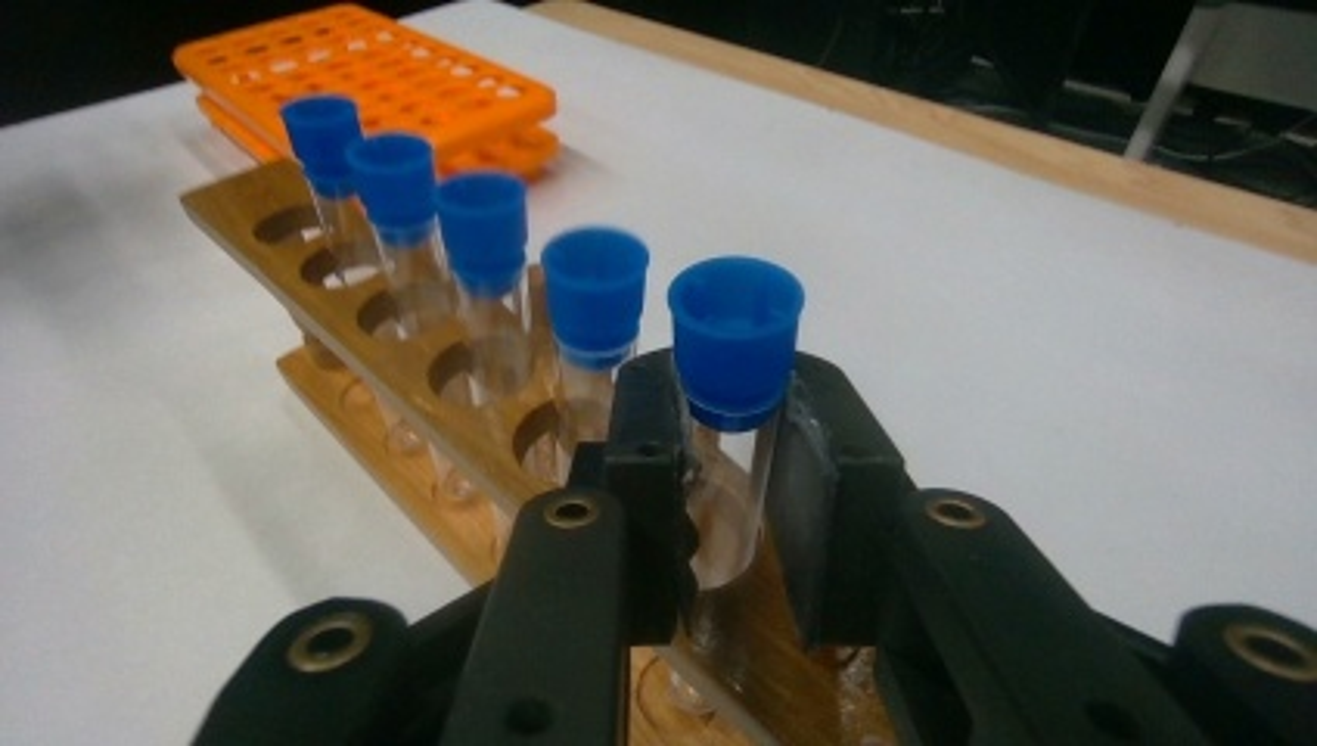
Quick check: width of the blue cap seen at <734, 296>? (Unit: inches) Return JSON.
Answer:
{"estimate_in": 0.5}
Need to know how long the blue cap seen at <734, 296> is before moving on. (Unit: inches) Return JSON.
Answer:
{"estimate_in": 0.7}
